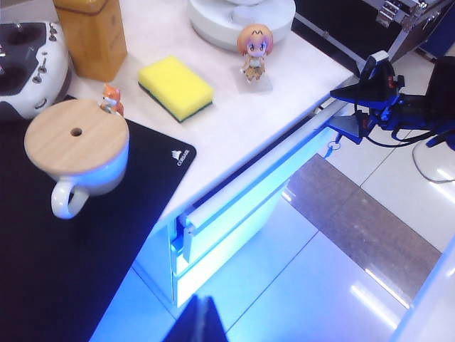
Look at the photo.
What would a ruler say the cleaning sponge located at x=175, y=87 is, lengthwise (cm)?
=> 10.4
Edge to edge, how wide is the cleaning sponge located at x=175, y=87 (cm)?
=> 7.3
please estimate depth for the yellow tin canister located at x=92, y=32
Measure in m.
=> 0.439
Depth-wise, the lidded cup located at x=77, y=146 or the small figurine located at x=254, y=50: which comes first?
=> lidded cup
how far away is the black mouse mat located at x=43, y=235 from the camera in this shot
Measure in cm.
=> 36.6
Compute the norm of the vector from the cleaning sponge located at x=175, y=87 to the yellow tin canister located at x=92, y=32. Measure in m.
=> 0.129
